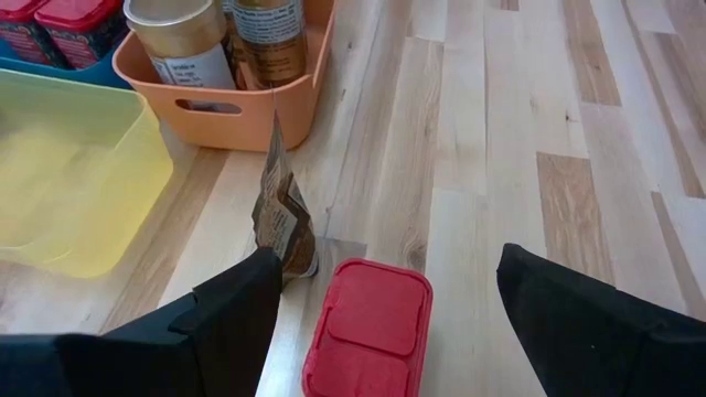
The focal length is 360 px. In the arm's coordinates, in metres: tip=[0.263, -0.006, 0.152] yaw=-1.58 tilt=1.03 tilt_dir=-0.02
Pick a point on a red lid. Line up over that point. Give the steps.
Red lid: pixel (368, 345)
Going straight down, the gripper lands at: (377, 330)
Gap right in the image ≈ -0.003 m
Gap up in the image ≈ -0.007 m
Image right, in the arm's axes = (cos(yaw), sin(yaw)) = (cos(-1.58), sin(-1.58)) = (-0.009, -1.000)
Image up, in the arm's axes = (-sin(yaw), cos(yaw)) = (1.000, -0.009)
Move = gap right × image right + gap up × image up = -0.003 × (-0.009, -1.000) + (-0.007) × (1.000, -0.009) = (-0.007, 0.003) m
Target = tip + move = (0.263, -0.006) + (-0.007, 0.003) = (0.256, -0.003) m
Length of the move = √((-0.007)² + 0.003²) = 0.008 m
Lined up to begin with (within 0.02 m)? 0.008 < 0.02, so yes
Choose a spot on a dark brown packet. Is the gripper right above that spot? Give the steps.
Dark brown packet: pixel (282, 226)
Going straight down, the gripper lands at: (377, 330)
Gap right in the image ≈ -0.052 m
Gap up in the image ≈ 0.066 m
Image right, in the arm's axes = (cos(yaw), sin(yaw)) = (cos(-1.58), sin(-1.58)) = (-0.009, -1.000)
Image up, in the arm's axes = (-sin(yaw), cos(yaw)) = (1.000, -0.009)
Move = gap right × image right + gap up × image up = -0.052 × (-0.009, -1.000) + 0.066 × (1.000, -0.009) = (0.066, 0.051) m
Target = tip + move = (0.263, -0.006) + (0.066, 0.051) = (0.329, 0.045) m
Length of the move = √(0.066² + 0.051²) = 0.083 m
Lined up (within 0.02 m)? 0.083 ≥ 0.02, so no
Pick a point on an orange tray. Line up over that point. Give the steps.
Orange tray: pixel (238, 131)
Going straight down, the gripper lands at: (377, 330)
Gap right in the image ≈ -0.102 m
Gap up in the image ≈ 0.165 m
Image right, in the arm's axes = (cos(yaw), sin(yaw)) = (cos(-1.58), sin(-1.58)) = (-0.009, -1.000)
Image up, in the arm's axes = (-sin(yaw), cos(yaw)) = (1.000, -0.009)
Move = gap right × image right + gap up × image up = -0.102 × (-0.009, -1.000) + 0.165 × (1.000, -0.009) = (0.166, 0.101) m
Target = tip + move = (0.263, -0.006) + (0.166, 0.101) = (0.429, 0.095) m
Length of the move = √(0.166² + 0.101²) = 0.194 m
Lined up to begin with (within 0.02 m)? 0.194 ≥ 0.02, so no
